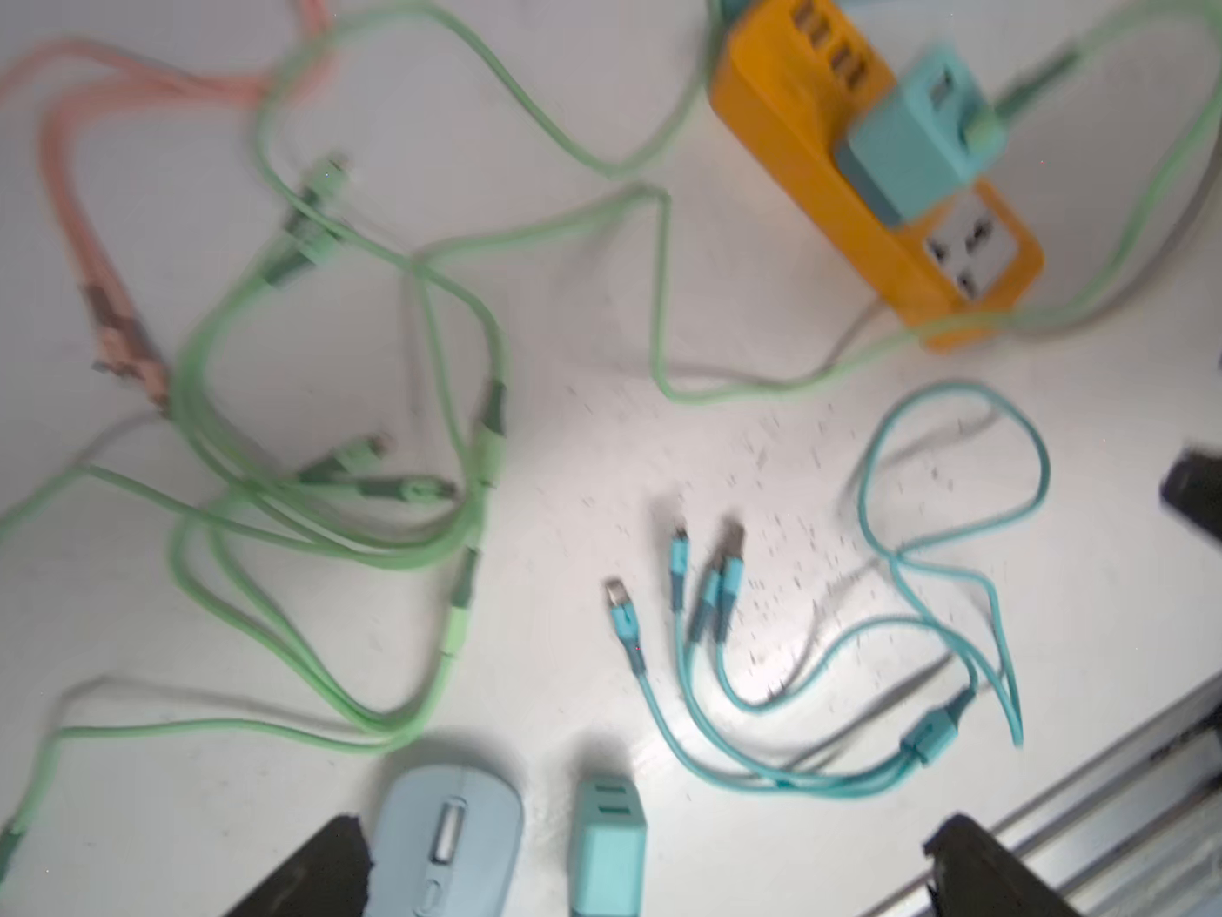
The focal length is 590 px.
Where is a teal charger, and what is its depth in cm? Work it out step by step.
Pixel: (608, 832)
Edge pixels: (570, 860), (644, 865)
Size in the image = √((644 − 570)² + (865 − 860)²) = 74 px
Actual size ≈ 2.8 cm
Depth = focal length × actual size / size in the image = 590 × 2.8 / 74 = 22.3 cm
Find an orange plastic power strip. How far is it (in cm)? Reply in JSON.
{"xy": [800, 70], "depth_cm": 24.2}
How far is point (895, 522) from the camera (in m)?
0.280
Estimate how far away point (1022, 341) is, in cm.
28.8
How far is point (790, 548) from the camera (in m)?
0.274
